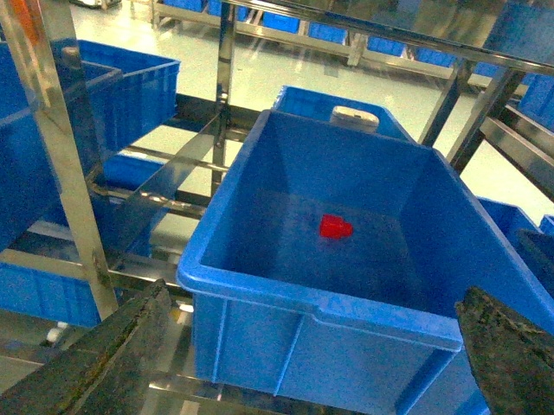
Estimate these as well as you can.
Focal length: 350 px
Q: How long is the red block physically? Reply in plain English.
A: Taking its longest dimension, the red block measures about 0.066 m.
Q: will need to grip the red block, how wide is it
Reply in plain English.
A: To fit around the red block, the fingers should spread 0.043 m.
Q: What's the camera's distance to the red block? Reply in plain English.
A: The picture puts the red block at a depth of 0.640 m.
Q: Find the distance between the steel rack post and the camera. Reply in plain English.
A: From where the picture was taken, the steel rack post is about 0.360 m away.
